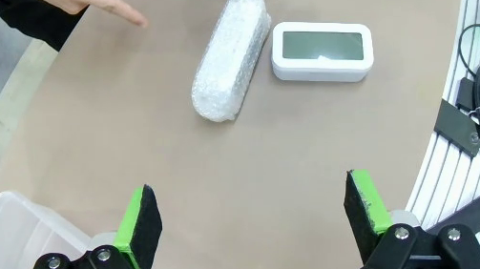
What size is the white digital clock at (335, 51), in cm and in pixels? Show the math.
Real size ≈ 13.6 cm
Edge pixels: (272, 50), (372, 53)
Apparent size = √((372 - 272)² + (53 - 50)²) = 100 px
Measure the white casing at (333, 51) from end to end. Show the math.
Real size ≈ 13.6 cm
Edge pixels: (272, 50), (372, 53)
Apparent size = √((372 - 272)² + (53 - 50)²) = 100 px
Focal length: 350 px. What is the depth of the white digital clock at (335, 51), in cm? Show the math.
Distance from the camera = focal length · real size / apparent size = 350 · 13.6 / 100 = 47.6 cm
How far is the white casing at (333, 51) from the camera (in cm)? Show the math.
Distance from the camera = focal length · real size / apparent size = 350 · 13.6 / 100 = 47.6 cm
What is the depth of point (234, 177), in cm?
45.0
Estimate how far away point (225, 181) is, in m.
0.45
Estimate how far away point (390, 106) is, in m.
0.45
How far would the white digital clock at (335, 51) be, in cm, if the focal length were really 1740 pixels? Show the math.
Distance from the camera = focal length · real size / apparent size = 1740 · 13.6 / 100 = 236.6 cm
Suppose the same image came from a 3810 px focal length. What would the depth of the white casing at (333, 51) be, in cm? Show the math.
Distance from the camera = focal length · real size / apparent size = 3810 · 13.6 / 100 = 518.2 cm
